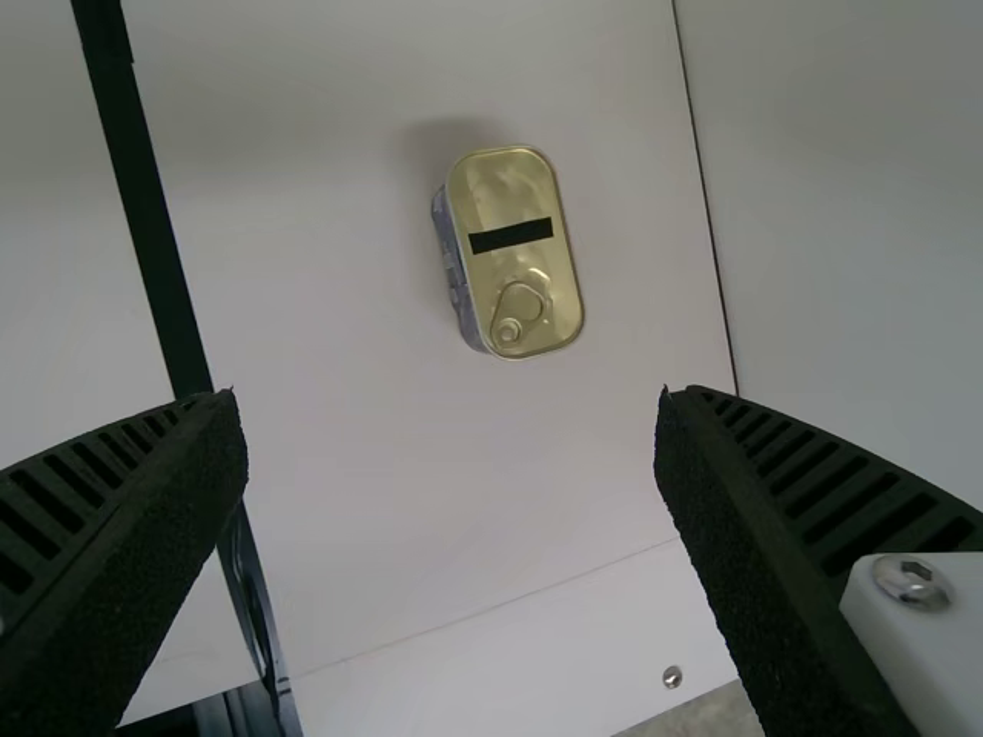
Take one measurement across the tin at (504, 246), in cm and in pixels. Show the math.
True span ≈ 10.1 cm
Opposite edges: (483, 149), (528, 356)
Span in the image = √((528 - 483)² + (356 - 149)²) = 212 px
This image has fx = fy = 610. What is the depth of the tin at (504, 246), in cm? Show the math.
Depth = focal length · true span / span in the image = 610 · 10.1 / 212 = 29.1 cm
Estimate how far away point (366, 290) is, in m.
0.316
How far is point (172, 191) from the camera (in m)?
0.286
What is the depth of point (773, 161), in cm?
32.7
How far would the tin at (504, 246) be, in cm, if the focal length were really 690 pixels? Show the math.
Depth = focal length · true span / span in the image = 690 · 10.1 / 212 = 32.9 cm
